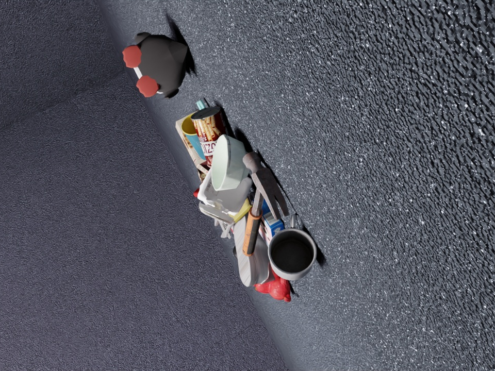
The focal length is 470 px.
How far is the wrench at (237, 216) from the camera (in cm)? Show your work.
Edges: (247, 198), (221, 237)
Real size parallel to the image plane ≈ 12.2 cm
Size in the image = √((247 − 221)² + (237 − 198)²) = 47 px
Depth = focal length × real size ÷ size in the image = 470 × 12.2 ÷ 47 = 122.0 cm
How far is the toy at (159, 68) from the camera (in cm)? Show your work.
Edges: (122, 53), (188, 53)
Real size parallel to the image plane ≈ 15.6 cm
Size in the image = 188 − 122 = 66 px
Depth = focal length × real size ÷ size in the image = 470 × 15.6 ÷ 66 = 111.1 cm
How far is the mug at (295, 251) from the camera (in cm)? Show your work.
Edges: (292, 227), (292, 280)
Real size parallel to the image plane ≈ 9.8 cm
Size in the image = 280 − 227 = 53 px
Depth = focal length × real size ÷ size in the image = 470 × 9.8 ÷ 53 = 86.9 cm
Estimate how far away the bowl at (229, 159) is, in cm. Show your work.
Edges: (225, 134), (225, 190)
Real size parallel to the image plane ≈ 11.6 cm
Size in the image = 190 − 134 = 56 px
Depth = focal length × real size ÷ size in the image = 470 × 11.6 ÷ 56 = 97.4 cm
